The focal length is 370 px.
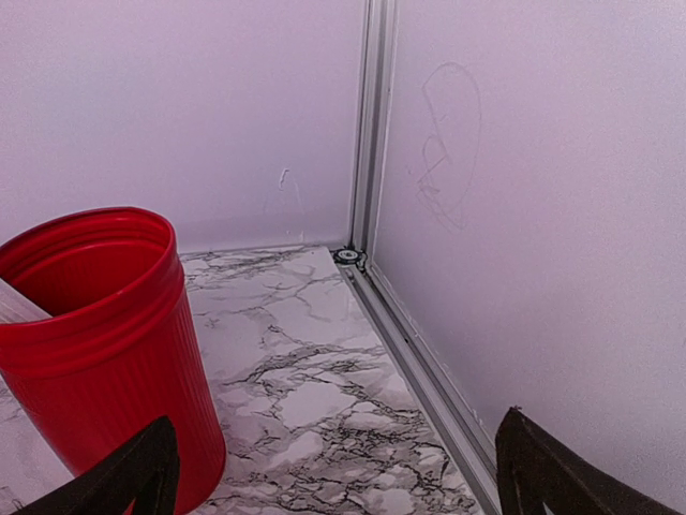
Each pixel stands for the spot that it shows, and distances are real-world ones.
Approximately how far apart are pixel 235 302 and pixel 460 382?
24.1cm

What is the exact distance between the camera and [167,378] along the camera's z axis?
0.461ft

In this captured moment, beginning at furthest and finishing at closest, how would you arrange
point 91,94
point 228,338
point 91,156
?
point 91,156 → point 91,94 → point 228,338

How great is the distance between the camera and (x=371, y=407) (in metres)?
0.261

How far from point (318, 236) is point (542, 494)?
0.481 m

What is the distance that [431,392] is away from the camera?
0.950ft

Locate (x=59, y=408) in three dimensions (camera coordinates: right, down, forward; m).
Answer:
(-0.105, 0.059, 0.106)

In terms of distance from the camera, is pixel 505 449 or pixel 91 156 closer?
pixel 505 449

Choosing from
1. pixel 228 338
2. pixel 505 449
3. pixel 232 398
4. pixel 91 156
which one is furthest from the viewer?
pixel 91 156

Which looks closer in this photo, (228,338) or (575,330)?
(575,330)

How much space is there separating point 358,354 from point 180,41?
0.402 meters

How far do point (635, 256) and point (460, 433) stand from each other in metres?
0.174

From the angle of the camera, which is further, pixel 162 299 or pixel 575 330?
pixel 575 330

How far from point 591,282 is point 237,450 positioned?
9.81 inches

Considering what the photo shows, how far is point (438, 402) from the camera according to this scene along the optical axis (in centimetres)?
27.7

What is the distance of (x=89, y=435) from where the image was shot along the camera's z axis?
0.117 metres

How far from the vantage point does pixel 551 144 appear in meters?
0.207

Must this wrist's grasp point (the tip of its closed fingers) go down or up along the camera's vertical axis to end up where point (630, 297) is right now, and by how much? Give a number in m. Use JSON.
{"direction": "up", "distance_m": 0.028}

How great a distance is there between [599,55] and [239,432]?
334 millimetres

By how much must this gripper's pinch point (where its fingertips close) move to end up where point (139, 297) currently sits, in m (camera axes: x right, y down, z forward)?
(-0.071, -0.036, 0.027)

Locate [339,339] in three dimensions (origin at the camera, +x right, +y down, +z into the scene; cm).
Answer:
(0.5, 7.7, 33.1)

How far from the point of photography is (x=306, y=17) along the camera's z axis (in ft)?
1.294

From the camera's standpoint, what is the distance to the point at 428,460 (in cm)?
21.7

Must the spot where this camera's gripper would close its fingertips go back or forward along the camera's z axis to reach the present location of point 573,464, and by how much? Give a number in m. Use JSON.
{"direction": "back", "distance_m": 0.033}

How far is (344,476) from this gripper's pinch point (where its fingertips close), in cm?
14.4

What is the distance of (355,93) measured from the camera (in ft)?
1.498

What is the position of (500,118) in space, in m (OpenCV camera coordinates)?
(0.128, -0.105, 0.254)
